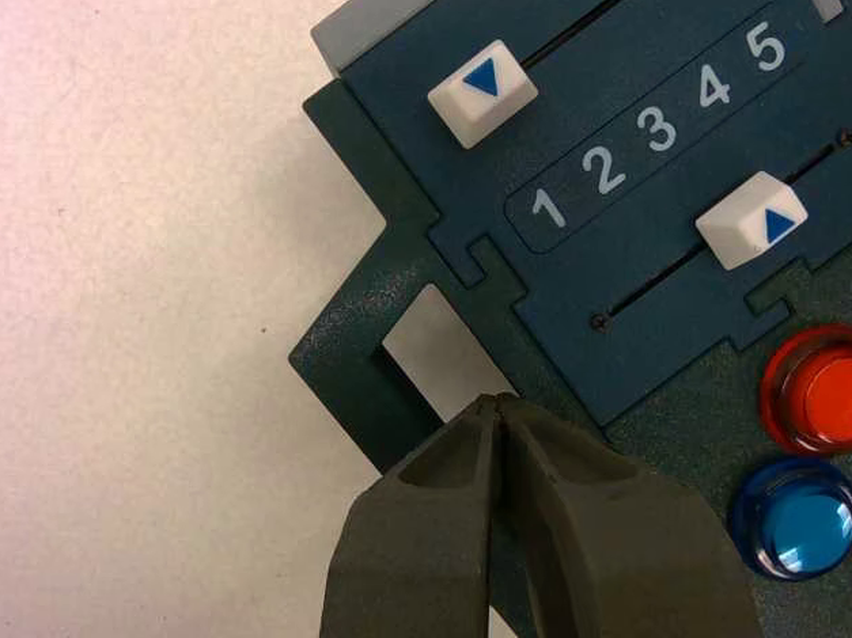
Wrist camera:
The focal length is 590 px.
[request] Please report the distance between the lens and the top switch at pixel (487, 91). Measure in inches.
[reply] I'd say 4.4 inches.
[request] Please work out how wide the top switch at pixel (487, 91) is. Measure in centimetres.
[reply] Something like 1.8 centimetres.
